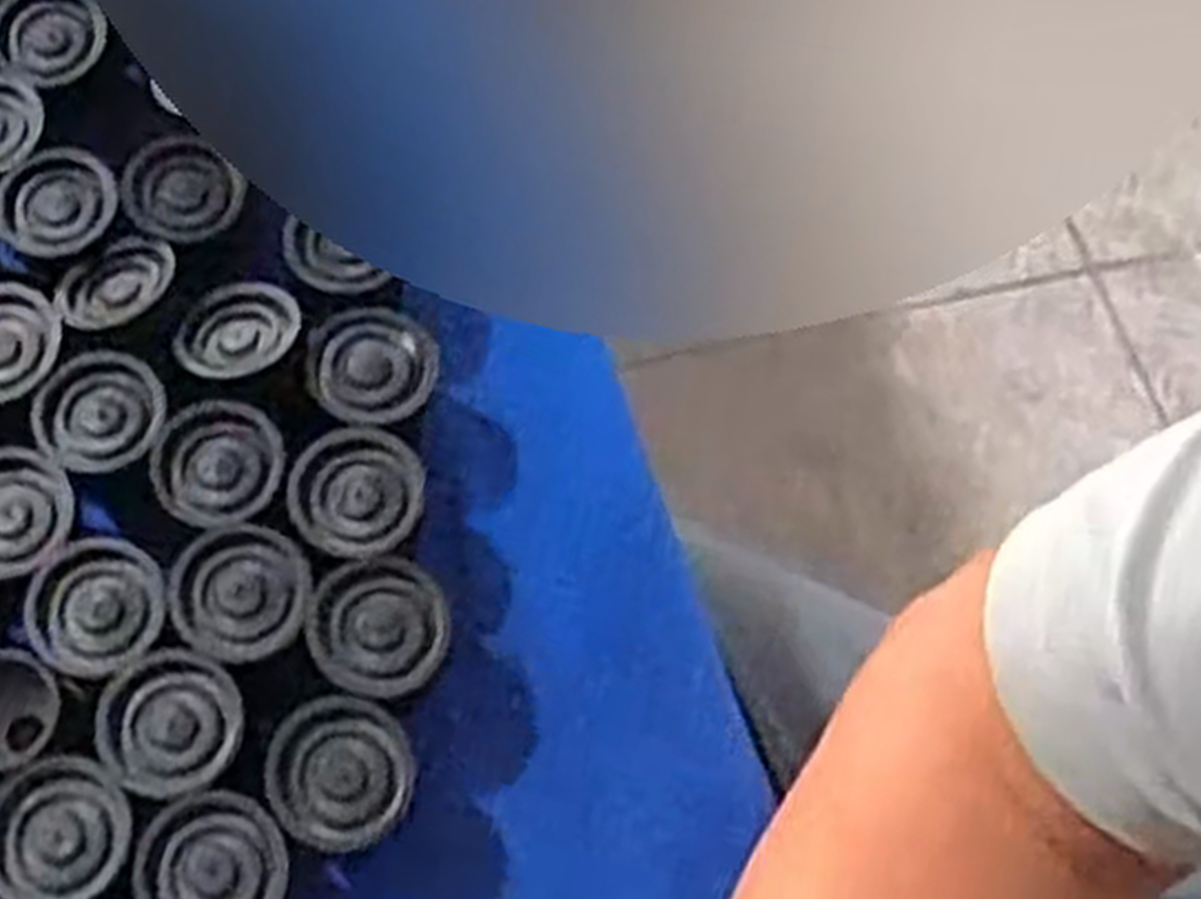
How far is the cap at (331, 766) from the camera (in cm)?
37.3
